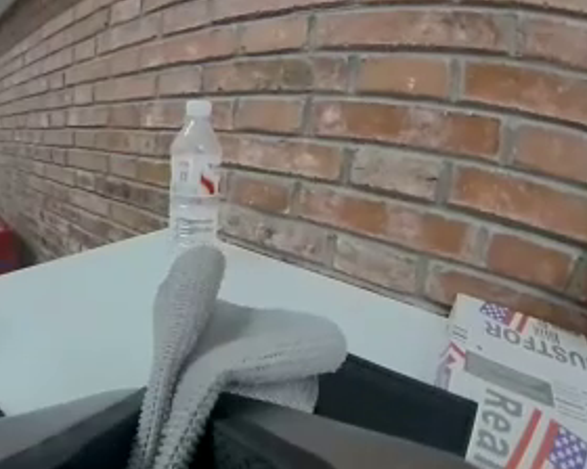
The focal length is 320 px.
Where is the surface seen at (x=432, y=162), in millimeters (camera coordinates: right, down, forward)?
(168, -83, 390)

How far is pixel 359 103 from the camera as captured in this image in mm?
409

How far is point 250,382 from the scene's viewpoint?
95 millimetres

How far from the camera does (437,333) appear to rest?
37.9 centimetres

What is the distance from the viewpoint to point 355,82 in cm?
40.4

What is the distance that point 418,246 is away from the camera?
16.50 inches

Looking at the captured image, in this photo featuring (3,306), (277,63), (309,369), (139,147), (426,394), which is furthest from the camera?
(139,147)

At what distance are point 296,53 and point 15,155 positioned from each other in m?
1.269

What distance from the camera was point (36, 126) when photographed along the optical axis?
0.811 meters

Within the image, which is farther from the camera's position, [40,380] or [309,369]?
[40,380]

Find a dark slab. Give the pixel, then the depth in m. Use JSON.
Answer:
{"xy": [416, 400], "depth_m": 0.135}

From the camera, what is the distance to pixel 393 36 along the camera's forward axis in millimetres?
371

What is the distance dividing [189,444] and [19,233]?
5.185 ft

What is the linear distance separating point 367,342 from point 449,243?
0.524 feet

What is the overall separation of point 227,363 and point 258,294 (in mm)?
310

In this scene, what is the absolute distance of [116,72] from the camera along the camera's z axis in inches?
22.79

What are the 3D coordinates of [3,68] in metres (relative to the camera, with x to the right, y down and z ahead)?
(-1.188, -0.768, 0.882)
